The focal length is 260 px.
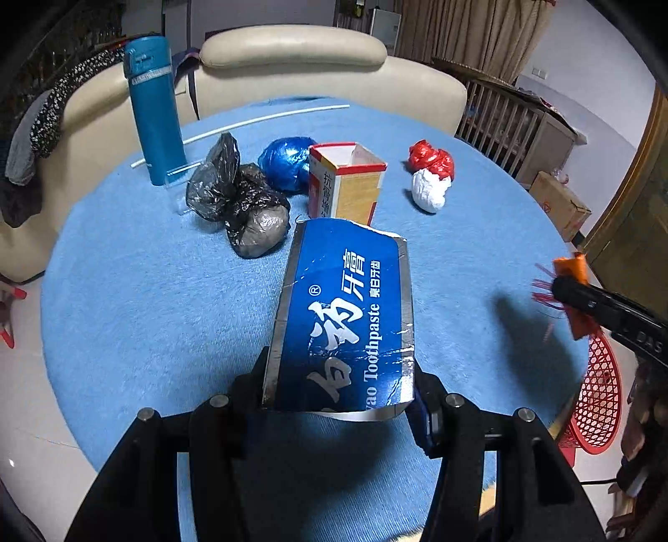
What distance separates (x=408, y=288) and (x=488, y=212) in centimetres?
31.5

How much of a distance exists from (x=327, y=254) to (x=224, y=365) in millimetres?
113

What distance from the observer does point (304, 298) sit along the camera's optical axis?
4.11 inches

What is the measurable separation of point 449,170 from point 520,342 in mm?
257

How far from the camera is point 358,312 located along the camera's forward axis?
101mm

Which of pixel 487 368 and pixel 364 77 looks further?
pixel 364 77

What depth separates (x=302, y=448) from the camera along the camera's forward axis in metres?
0.136

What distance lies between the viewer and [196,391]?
14.9 cm

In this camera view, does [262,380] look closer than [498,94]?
Yes

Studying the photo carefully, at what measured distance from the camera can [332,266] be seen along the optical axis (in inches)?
4.35

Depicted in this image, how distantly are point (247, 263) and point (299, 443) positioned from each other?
15.5 cm

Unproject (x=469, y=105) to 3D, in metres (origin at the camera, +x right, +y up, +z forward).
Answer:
(1.200, 1.600, 1.623)

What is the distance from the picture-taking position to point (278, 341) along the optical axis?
0.318ft

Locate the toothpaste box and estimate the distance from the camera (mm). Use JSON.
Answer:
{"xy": [342, 321], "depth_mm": 99}

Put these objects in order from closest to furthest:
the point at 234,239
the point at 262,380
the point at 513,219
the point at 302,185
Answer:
the point at 262,380 < the point at 234,239 < the point at 302,185 < the point at 513,219

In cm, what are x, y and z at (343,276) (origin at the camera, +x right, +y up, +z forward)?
(0.4, 0.4, 10.8)

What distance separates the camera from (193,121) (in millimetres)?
546

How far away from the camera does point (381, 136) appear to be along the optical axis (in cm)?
45.3
